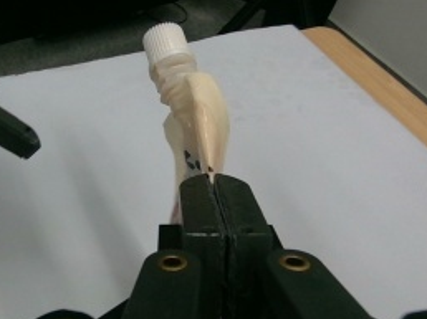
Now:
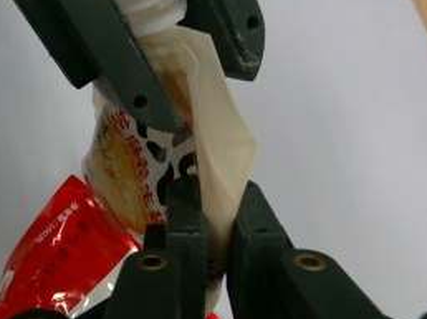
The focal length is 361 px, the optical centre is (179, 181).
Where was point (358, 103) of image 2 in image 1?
[379, 231]
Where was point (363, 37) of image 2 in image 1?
[353, 156]
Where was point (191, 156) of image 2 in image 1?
moved
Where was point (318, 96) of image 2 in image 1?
[332, 236]
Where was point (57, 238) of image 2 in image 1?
out of view
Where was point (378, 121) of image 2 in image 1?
[410, 247]
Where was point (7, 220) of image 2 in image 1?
out of view
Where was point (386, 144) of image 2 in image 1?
out of view
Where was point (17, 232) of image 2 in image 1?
out of view
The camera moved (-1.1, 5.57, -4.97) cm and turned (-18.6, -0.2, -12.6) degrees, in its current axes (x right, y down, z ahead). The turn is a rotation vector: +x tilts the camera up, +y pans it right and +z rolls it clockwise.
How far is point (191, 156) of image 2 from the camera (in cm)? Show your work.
Same point in image 1: it moved, so can't triangulate
Depth by eye ≈ 10.1 cm
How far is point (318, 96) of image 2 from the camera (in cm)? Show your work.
Same point in image 1: (332, 236)
Lens distortion: small
Corrected for the turn = (332, 236) rotated by (18.6, 0.2, 12.6) degrees = (329, 151)
Parallax in y = 151 − 96 = 55 px
Pixels from centre = 151 − 181 = -30 px
Depth = (focal length × move down − pixels from centre × move ahead) ÷ parallax = (361 × 5.57 − (-30) × (-4.97)) ÷ 55 = (2010.77 − 149.1) ÷ 55 = 1861.67 ÷ 55 = 33.8 cm
